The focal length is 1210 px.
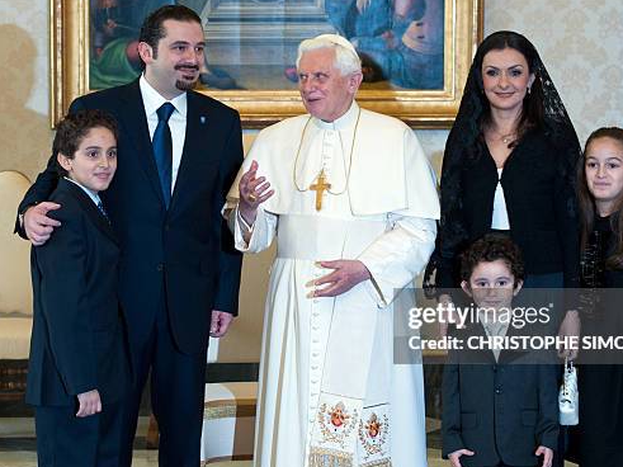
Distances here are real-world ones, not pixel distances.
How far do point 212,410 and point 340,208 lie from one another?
4.43ft

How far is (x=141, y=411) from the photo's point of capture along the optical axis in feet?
25.5

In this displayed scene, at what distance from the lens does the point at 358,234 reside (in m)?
4.32

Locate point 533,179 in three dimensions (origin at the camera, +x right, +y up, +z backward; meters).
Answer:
(0.77, 0.19, -4.22)

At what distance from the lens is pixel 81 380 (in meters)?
3.97

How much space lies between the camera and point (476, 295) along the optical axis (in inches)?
165

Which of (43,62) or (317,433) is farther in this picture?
(43,62)

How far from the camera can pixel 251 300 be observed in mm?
6876

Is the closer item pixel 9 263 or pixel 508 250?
pixel 508 250

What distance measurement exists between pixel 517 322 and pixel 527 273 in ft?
0.60

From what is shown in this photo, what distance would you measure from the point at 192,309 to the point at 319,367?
1.70ft

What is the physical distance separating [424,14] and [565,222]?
354 centimetres

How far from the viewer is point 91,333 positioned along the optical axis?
403 cm

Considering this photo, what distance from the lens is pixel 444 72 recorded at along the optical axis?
7503 mm

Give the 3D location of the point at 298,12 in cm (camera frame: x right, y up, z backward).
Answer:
(-8, 137, -752)

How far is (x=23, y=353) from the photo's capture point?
6723 mm

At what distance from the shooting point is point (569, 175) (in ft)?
13.9

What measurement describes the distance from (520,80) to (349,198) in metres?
0.73

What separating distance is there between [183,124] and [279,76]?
3.08 m

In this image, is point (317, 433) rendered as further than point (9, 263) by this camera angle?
No

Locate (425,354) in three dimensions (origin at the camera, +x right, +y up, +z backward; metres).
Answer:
(0.66, -0.70, -7.03)
